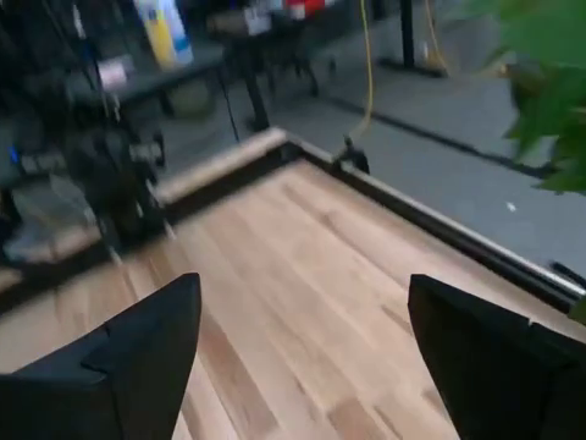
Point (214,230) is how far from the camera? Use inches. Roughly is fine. 28
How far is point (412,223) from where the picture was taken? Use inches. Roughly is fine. 24
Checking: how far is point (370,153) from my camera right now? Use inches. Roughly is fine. 101
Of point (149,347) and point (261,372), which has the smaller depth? point (149,347)
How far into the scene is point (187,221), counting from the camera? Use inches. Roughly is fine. 30
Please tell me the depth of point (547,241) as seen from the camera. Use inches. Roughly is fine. 67
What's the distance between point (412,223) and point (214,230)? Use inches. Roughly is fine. 14
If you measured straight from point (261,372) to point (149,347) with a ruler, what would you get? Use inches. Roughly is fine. 17
